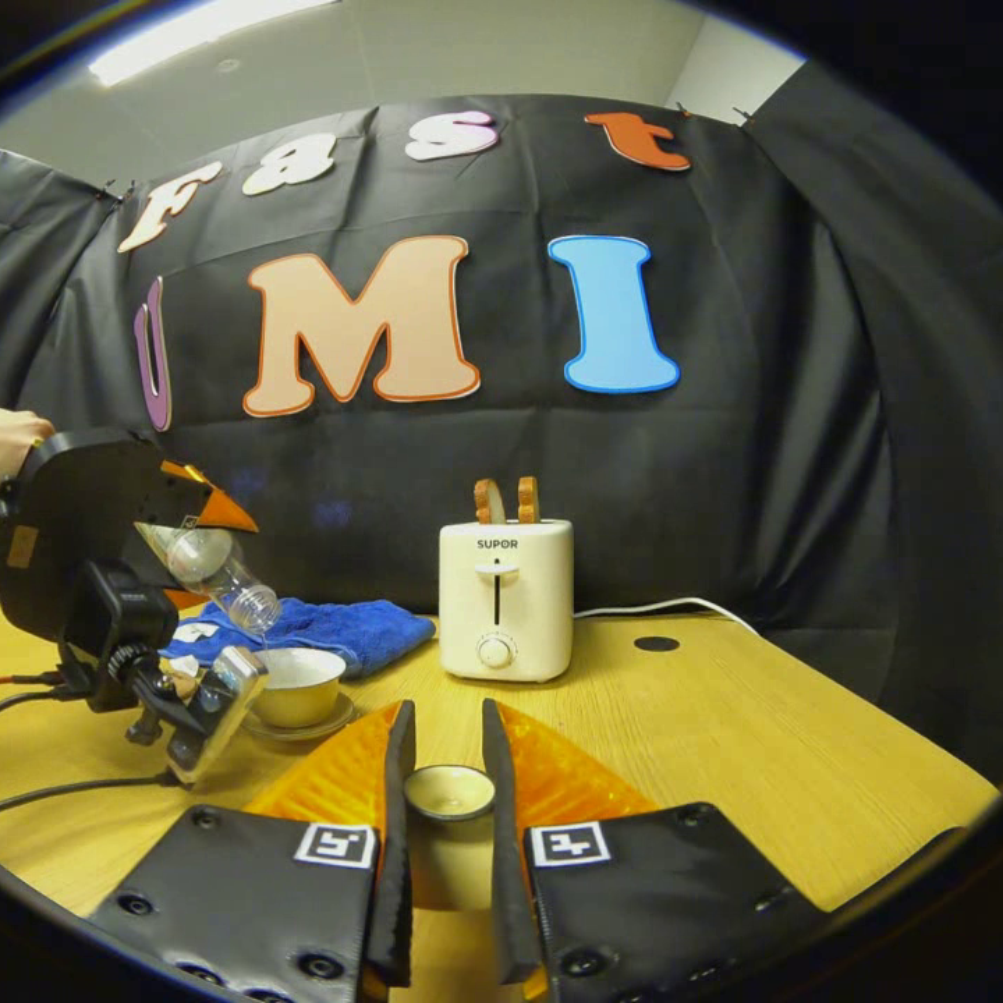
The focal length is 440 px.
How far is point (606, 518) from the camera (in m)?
0.601
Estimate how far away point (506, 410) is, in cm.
61.5
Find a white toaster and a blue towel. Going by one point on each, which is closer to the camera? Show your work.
White toaster: at (504, 559), depth ≈ 39.7 cm
Blue towel: at (369, 631), depth ≈ 46.2 cm
Compare the depths: 39.7 < 46.2
Closer: white toaster
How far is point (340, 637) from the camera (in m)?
0.448
